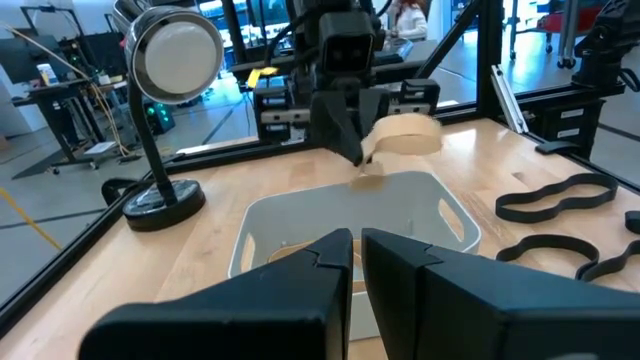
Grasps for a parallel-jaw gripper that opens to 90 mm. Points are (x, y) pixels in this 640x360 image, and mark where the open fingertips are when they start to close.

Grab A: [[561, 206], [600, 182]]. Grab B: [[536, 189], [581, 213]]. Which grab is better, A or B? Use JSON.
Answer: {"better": "B", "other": "too_narrow"}

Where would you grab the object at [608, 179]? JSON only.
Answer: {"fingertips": [[528, 186], [586, 218]]}

